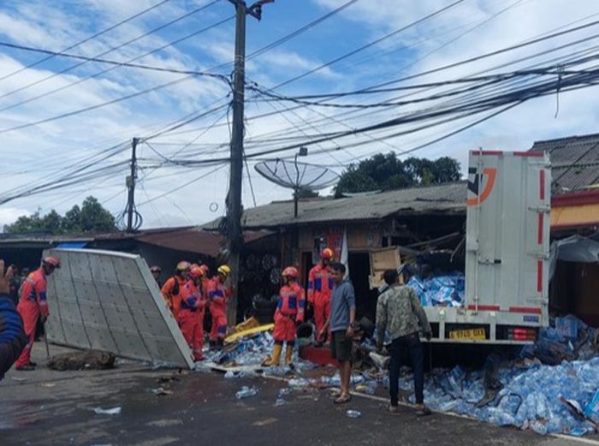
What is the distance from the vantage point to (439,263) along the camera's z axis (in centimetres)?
1038

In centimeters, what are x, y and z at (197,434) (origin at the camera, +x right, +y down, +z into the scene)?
(-106, 219, 674)

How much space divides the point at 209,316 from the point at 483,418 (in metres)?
8.17

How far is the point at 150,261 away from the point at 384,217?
8.36 m

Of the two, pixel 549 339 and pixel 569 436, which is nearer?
pixel 569 436

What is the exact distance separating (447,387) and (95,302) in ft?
21.8

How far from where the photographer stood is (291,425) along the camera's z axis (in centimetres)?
712

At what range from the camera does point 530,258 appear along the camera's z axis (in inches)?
335

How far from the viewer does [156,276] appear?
562 inches

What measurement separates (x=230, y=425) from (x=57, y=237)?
1569 centimetres

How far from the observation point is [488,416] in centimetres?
728

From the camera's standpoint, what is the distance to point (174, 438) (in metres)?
6.57

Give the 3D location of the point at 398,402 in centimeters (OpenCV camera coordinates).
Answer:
(121, 220, 794)

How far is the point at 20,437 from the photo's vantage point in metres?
6.57

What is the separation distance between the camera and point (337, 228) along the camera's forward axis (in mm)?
14109

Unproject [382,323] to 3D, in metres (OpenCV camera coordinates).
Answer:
(1.01, 1.21, 7.85)

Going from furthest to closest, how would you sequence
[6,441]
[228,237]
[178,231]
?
[178,231] > [228,237] > [6,441]

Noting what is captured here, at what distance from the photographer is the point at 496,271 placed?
8500 millimetres

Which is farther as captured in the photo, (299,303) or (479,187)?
(299,303)

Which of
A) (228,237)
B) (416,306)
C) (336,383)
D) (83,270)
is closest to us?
(416,306)

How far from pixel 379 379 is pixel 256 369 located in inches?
82.8

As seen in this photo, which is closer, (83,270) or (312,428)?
(312,428)

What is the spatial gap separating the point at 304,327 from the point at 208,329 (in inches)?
129
